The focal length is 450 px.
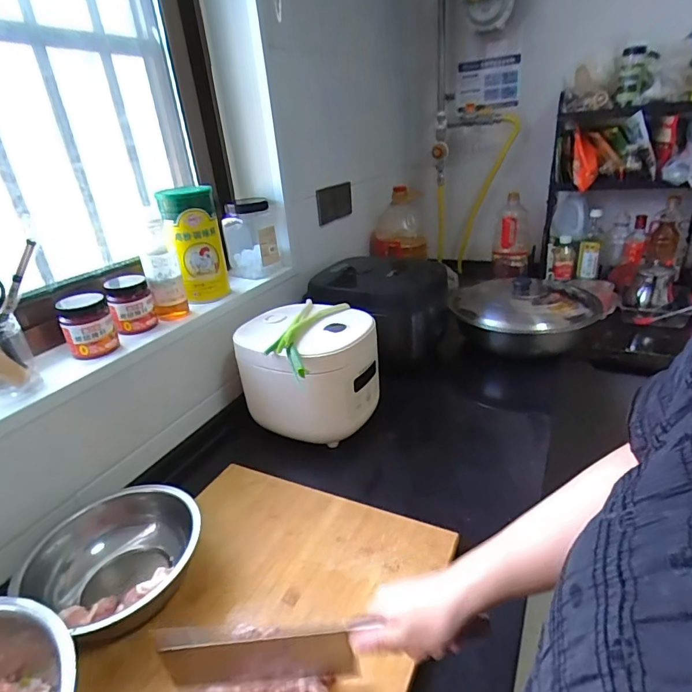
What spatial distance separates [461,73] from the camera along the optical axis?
4.752 ft

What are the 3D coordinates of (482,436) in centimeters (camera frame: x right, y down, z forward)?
(28.1, 18.7, 92.1)

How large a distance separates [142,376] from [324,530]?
1.223ft

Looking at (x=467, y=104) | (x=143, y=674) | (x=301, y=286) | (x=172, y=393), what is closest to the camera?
(x=143, y=674)

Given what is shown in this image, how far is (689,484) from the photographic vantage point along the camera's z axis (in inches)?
7.42

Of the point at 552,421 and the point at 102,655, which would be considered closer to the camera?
the point at 102,655

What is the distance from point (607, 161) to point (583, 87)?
0.206m

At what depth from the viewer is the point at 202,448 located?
84.0 cm

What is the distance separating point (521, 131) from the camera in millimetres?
1396

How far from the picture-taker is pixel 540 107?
1.362m

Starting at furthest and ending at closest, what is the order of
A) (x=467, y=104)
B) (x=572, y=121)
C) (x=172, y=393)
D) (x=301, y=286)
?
(x=467, y=104) → (x=572, y=121) → (x=301, y=286) → (x=172, y=393)

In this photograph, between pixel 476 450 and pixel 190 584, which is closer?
pixel 190 584

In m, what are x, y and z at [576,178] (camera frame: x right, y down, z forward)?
(0.660, -0.478, 1.273)

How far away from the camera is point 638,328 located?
1.165 meters

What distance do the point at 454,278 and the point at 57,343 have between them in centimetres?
104.9

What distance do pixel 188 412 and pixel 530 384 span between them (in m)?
0.748

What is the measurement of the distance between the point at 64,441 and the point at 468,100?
152.7 cm

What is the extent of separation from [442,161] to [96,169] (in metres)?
1.106

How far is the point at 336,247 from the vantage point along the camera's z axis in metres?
1.166

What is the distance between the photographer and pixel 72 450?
2.128 ft

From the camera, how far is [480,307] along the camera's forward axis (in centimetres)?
102.9

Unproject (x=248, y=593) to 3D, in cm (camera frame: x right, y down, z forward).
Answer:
(-11.7, 29.6, 53.2)

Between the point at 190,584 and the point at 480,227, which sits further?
the point at 480,227
